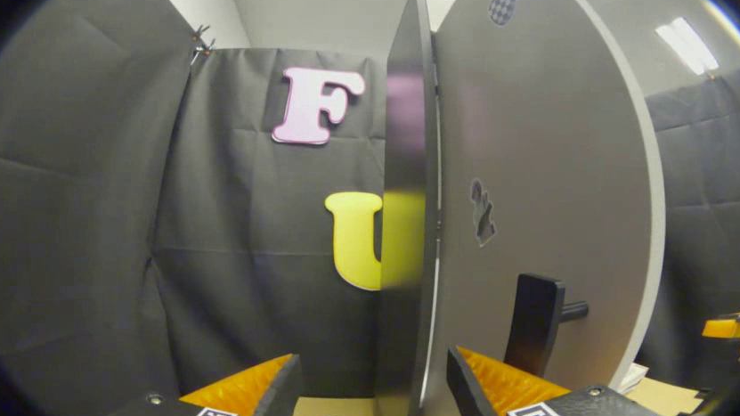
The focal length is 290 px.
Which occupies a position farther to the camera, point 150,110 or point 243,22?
point 243,22

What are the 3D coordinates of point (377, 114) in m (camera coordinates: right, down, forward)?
(0.025, -0.379, 0.965)

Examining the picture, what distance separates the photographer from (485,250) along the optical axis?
0.234 meters

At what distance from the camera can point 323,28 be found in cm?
213.0

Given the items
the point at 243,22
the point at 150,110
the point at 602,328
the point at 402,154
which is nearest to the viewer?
the point at 602,328

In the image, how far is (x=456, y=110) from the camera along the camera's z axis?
299 millimetres

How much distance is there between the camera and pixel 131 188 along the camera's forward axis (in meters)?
0.560

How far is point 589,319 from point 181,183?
3.079 feet

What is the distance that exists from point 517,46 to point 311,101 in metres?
0.856

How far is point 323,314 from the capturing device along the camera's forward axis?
30.17 inches

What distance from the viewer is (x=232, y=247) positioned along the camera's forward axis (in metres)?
0.738

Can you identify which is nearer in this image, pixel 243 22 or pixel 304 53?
pixel 304 53

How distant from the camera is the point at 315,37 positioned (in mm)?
2289

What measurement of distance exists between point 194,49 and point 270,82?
1.328 ft

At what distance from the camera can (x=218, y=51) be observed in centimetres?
85.8

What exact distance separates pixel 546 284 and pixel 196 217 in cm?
84.7

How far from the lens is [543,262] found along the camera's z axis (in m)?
0.154

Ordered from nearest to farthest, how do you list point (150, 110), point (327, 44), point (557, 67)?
1. point (557, 67)
2. point (150, 110)
3. point (327, 44)

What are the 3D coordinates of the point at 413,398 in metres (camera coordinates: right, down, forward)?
(0.061, 0.307, 0.316)

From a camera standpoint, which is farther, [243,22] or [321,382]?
[243,22]

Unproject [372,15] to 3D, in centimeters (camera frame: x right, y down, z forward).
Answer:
(1.7, -190.2, 194.5)

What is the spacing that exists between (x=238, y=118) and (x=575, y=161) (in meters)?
0.948

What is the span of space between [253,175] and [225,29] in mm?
1937
